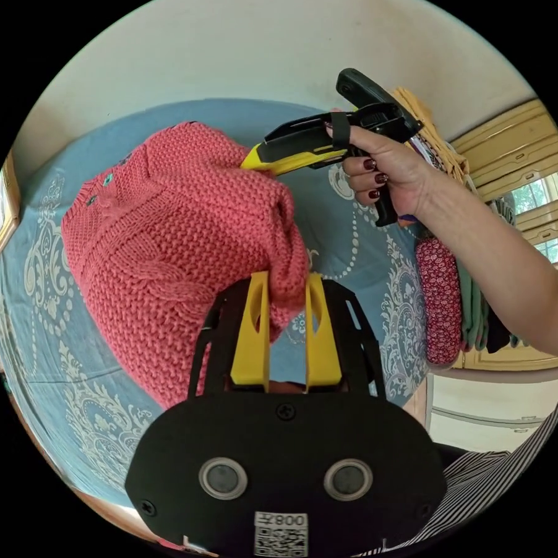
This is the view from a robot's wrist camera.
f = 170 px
Looking at this photo, what's the depth of the spot at pixel (240, 130) in centimetres? Just the number.
35.3

How far is the spot at pixel (411, 291) from me, looking through this camera in centimetres? Just the number.
47.4

Calculate the distance from the spot at pixel (397, 247) to the spot at pixel (397, 253). (in centimetres) Just the number.
2.1

Distance of the spot at pixel (362, 239) from the lens in centimetres? Just the number.
42.4

